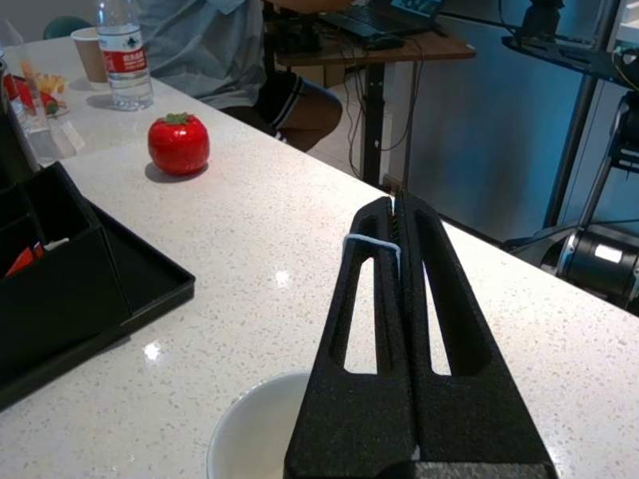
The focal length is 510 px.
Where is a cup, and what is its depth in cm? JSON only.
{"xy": [87, 40], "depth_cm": 86.9}
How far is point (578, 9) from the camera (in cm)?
136.3
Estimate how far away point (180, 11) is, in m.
1.207
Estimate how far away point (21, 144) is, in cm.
50.7
